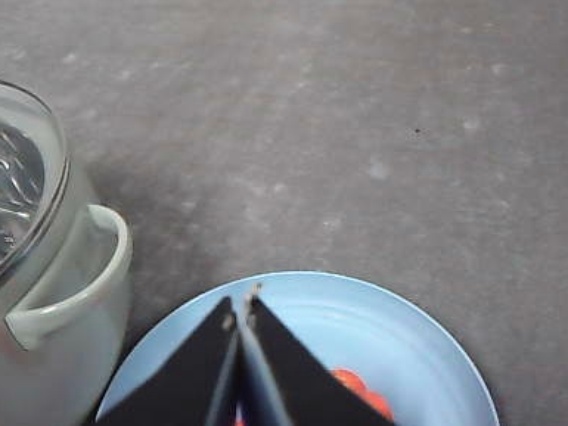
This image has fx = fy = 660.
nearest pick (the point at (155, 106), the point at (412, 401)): the point at (412, 401)
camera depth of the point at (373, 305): 392 mm
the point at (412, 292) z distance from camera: 418 mm
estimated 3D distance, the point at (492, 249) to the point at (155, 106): 323 mm
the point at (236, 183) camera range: 509 mm
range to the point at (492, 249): 435 mm
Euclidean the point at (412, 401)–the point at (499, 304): 85 mm
